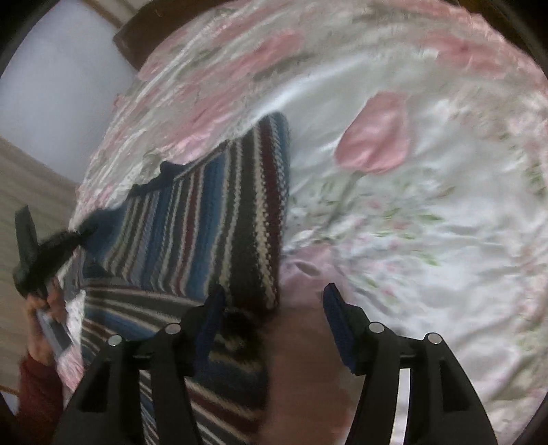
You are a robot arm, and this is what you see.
**Question:** So which is further, the spot at pixel 329,205 or the spot at pixel 126,84?
**Answer:** The spot at pixel 126,84.

**Question:** What's the range from the camera to the spot at pixel 256,79? Roughly is fine.
**Answer:** 277 mm.

**Question:** What's the 3D distance the spot at pixel 303,346 to the spot at pixel 301,118? Roughly is fine.
**Answer:** 201 mm.

**Question:** Find which of the spot at pixel 303,346 and the spot at pixel 293,100 lies farther from the camera.
**Answer:** The spot at pixel 293,100.

**Question:** Along the viewing direction, how far away is the spot at pixel 150,99? Roughly is fine.
**Answer:** 588 mm.

**Question:** The spot at pixel 301,118: more than 95 mm from the lens or not?
**Answer:** Yes.

**Question:** Please determine how far apart the spot at pixel 293,100 and the spot at pixel 150,99 are. Roughly is fine.
**Answer:** 729 mm.

